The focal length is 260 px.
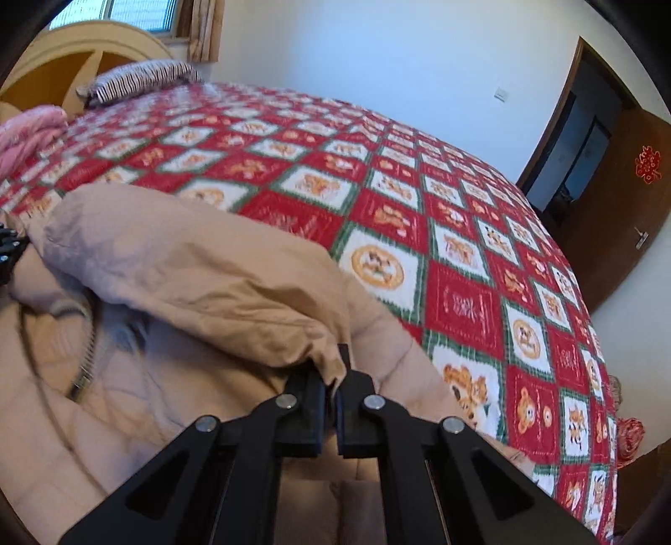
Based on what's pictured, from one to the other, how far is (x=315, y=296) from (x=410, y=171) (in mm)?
424

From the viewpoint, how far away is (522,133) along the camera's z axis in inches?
47.61

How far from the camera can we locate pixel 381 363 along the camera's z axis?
14.1cm

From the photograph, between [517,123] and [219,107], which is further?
[517,123]

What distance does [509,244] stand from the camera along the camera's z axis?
1.168 feet

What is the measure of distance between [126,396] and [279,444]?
0.10 m

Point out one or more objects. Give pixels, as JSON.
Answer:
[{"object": "brown door", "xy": [629, 201]}]

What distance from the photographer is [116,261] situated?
9.3 cm

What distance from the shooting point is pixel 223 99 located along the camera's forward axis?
0.60m

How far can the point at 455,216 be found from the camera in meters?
0.35

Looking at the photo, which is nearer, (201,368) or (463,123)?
(201,368)

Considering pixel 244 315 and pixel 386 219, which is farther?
pixel 386 219

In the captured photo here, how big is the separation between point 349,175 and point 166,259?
0.30 m

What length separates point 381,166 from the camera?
0.41 meters

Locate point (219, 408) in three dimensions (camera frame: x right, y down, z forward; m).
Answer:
(-0.049, 0.056, 0.100)

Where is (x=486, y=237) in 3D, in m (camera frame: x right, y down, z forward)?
(0.250, -0.078, 0.345)

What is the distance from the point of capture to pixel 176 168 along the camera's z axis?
0.918 feet

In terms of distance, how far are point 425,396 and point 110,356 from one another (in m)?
0.19
